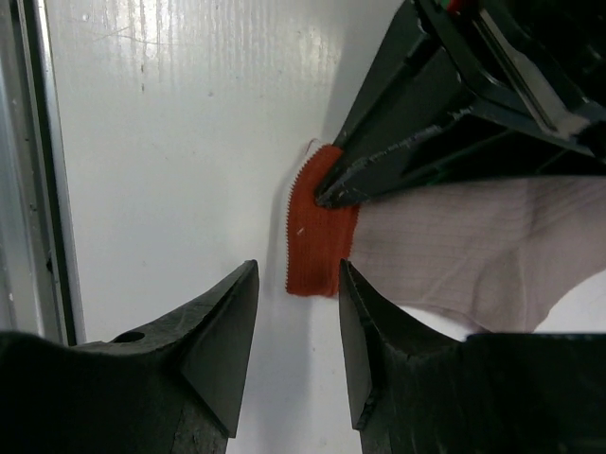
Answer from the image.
Between point column 584, row 209 and point column 33, row 16, which is further from where the shot was taken? -> point column 584, row 209
Give me the range from the camera to point column 554, row 298. [cm] Just the number. -> 22
How much is the distance from point column 33, row 16 to point column 554, row 298? [cm] Just the number. -> 29
checking depth order, point column 199, row 303 or point column 95, row 213 nearer the camera? -> point column 199, row 303
Point column 28, row 105 — depth? [cm] Just the number. -> 15
